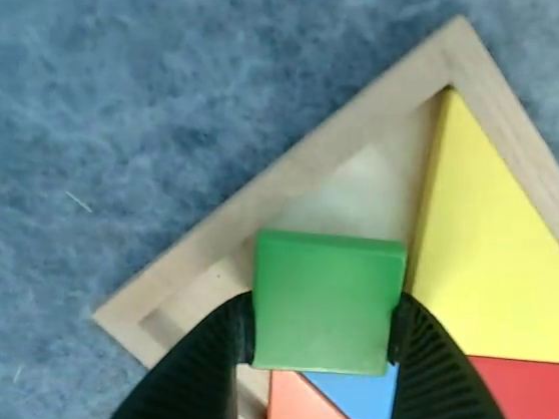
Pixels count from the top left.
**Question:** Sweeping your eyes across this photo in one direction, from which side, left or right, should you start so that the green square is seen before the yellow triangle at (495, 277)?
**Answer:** Left.

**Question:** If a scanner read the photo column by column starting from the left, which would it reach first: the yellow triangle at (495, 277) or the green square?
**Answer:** The green square.

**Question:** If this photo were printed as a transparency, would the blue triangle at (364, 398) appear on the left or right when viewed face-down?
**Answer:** Left.

